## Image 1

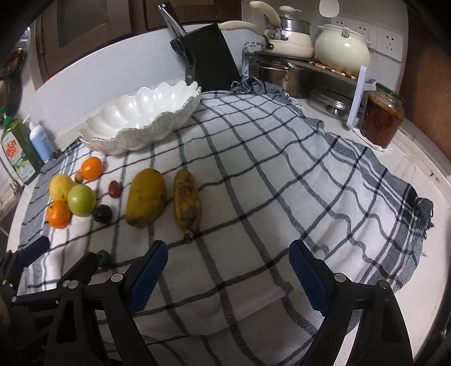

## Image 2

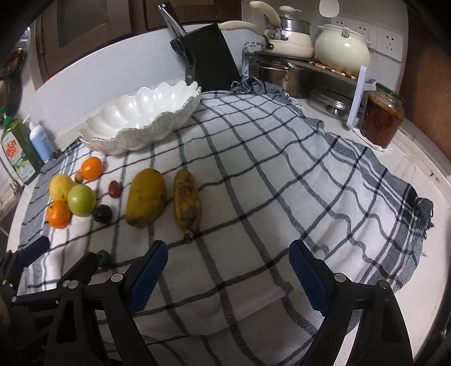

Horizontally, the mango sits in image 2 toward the left.
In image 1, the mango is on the left.
